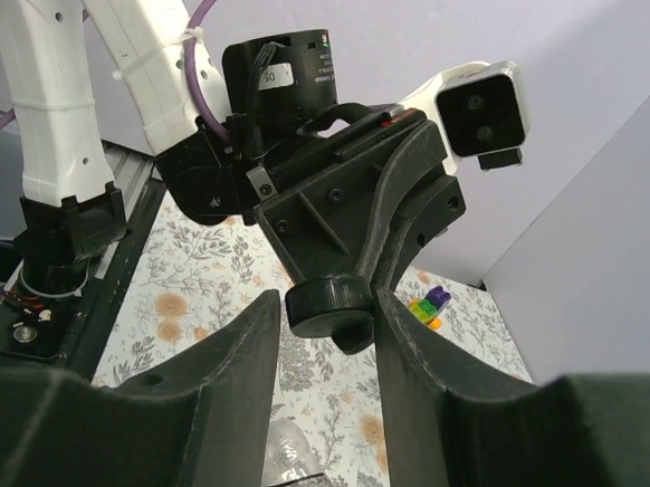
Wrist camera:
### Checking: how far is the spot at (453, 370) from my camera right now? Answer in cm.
8.0 cm.

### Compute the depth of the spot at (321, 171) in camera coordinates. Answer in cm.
22.6 cm.

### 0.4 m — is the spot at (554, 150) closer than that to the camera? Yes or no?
No.

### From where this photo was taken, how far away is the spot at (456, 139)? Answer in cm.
24.8 cm.

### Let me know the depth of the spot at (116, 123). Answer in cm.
71.5 cm.

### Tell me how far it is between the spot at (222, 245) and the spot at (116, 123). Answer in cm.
27.0 cm.

